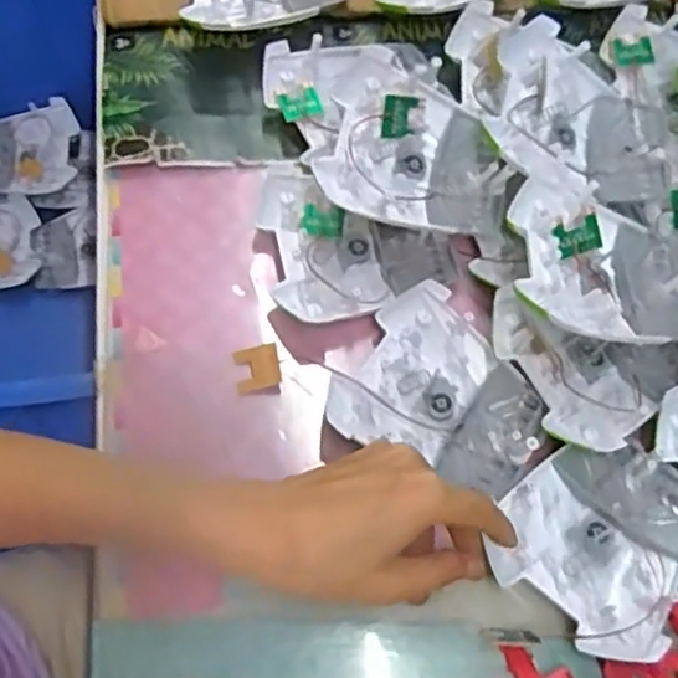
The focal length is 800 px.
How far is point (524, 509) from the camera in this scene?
0.40m

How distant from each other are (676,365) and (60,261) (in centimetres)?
58.2

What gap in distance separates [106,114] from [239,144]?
0.274 ft

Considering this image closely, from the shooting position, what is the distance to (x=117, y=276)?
46.6 cm

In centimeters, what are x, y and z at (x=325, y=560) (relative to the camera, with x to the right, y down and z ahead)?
(-0.5, 9.1, 32.3)

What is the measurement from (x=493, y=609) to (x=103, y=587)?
7.68 inches

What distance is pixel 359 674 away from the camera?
0.38 metres

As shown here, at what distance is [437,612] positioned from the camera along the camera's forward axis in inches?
15.44

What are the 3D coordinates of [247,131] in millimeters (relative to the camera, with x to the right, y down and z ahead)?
(-57, -129, 510)

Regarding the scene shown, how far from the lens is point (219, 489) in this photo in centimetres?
34.1

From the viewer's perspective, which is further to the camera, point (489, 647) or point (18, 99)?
point (18, 99)

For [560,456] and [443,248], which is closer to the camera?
[560,456]

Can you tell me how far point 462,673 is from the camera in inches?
14.90

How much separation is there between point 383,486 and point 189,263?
7.90 inches

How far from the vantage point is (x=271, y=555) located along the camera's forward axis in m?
0.32

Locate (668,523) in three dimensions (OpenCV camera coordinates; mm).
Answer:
(170, 95, 406)

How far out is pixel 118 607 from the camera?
383 mm

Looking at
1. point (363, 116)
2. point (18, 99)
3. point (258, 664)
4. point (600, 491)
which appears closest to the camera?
point (258, 664)

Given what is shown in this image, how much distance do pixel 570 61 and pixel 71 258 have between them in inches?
20.22

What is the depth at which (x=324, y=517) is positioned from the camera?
326mm

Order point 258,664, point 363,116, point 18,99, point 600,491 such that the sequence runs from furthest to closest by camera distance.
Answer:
point 18,99 → point 363,116 → point 600,491 → point 258,664

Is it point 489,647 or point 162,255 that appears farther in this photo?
point 162,255

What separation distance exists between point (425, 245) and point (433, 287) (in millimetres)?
38
